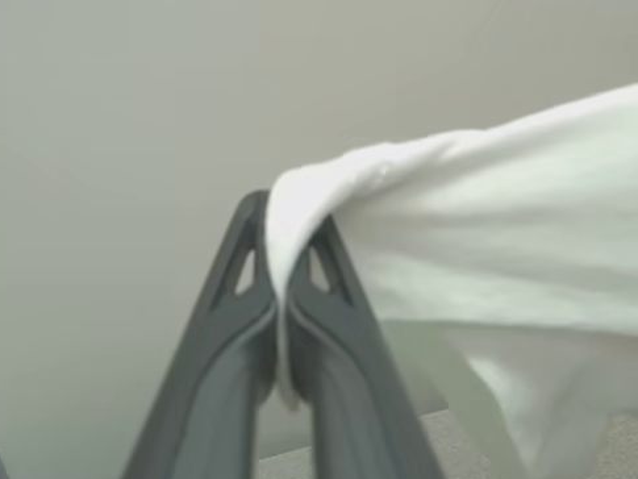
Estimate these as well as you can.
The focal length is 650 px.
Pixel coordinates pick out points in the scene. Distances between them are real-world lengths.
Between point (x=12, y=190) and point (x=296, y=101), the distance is 11 in.
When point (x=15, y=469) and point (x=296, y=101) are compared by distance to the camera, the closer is point (x=296, y=101).
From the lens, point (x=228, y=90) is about 23 in away.
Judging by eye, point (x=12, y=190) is 23 in from the camera.
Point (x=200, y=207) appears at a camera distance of 25 in.
